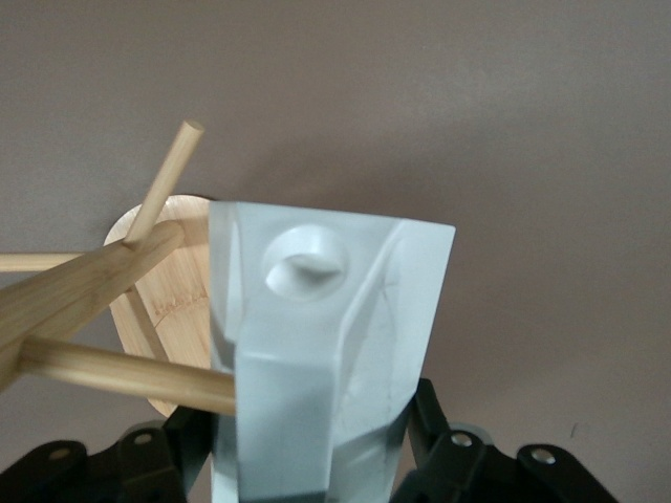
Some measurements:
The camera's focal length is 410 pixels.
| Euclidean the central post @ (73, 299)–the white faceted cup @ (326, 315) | 10 cm |
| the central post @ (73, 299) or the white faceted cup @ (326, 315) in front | the white faceted cup |
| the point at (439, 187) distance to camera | 39 cm |
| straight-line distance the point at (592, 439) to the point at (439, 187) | 37 cm |
